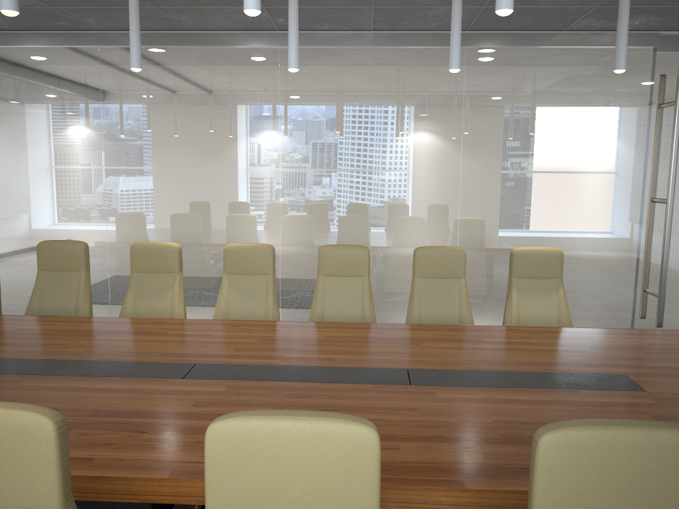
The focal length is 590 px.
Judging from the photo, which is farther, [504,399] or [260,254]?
[260,254]

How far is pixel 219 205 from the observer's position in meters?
6.65

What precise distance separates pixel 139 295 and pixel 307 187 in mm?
2370

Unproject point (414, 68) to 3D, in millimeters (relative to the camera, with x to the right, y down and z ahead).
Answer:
(804, -2006, 6341)

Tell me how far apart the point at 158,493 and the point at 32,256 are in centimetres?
558

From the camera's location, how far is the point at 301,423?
4.69 feet

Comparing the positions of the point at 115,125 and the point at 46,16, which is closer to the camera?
the point at 46,16

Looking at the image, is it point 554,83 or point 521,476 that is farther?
point 554,83

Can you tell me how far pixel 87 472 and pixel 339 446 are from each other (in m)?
1.23

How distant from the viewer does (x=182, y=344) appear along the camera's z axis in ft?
12.4

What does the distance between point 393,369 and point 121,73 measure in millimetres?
4933

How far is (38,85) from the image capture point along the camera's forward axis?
655cm

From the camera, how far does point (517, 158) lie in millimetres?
6419

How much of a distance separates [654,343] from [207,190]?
4.69 metres

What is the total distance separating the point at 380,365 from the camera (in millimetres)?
3407

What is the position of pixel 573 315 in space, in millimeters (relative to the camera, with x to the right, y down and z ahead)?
(2636, 684, 6631)

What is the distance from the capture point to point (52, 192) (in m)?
6.71

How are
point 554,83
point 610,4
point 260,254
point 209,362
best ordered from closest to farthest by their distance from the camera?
point 209,362, point 260,254, point 610,4, point 554,83

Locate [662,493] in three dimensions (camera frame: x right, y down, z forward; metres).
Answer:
(0.77, 0.57, 1.40)

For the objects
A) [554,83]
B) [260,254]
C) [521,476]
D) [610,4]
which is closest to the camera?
[521,476]

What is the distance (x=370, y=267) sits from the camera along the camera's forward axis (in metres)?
6.66

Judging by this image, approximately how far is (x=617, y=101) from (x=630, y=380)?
4.10 m

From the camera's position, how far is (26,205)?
675 centimetres
